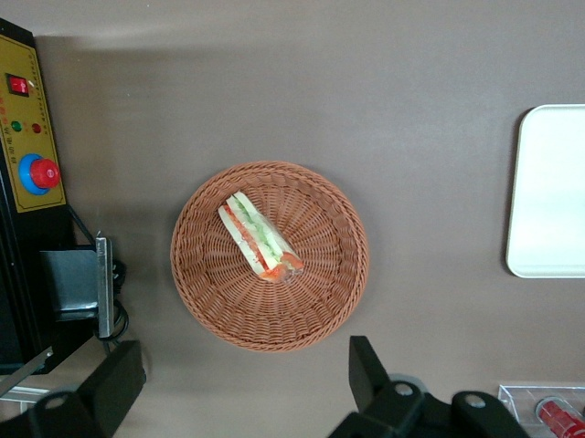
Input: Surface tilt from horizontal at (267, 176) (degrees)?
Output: 59 deg
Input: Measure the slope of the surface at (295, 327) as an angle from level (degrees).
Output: 54 deg
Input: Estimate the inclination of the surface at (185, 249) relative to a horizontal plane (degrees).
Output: 60 deg
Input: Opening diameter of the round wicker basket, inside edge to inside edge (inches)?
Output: 10.8 inches
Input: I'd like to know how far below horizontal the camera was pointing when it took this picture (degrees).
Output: 80 deg
